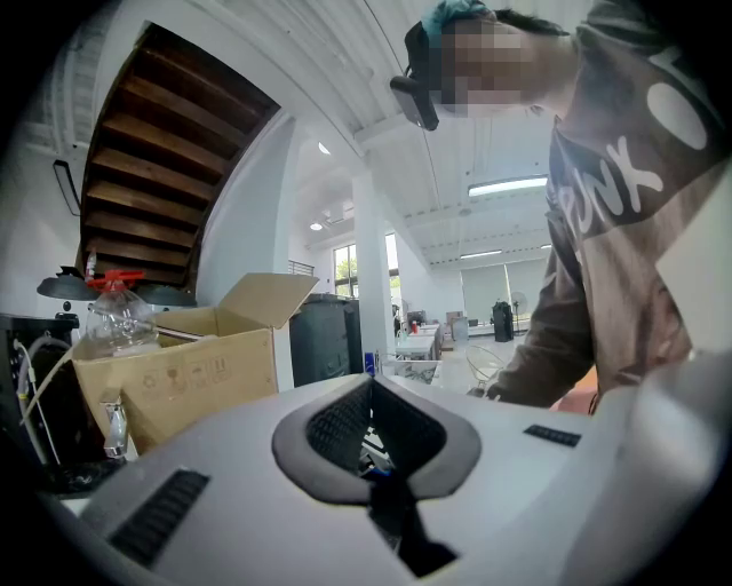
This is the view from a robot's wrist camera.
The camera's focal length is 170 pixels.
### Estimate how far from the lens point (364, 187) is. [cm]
164.7 cm

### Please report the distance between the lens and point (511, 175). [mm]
1763 mm

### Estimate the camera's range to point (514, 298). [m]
4.298 m

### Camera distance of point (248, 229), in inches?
39.0 in

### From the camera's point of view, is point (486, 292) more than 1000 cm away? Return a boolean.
false

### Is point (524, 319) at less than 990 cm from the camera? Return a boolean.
true

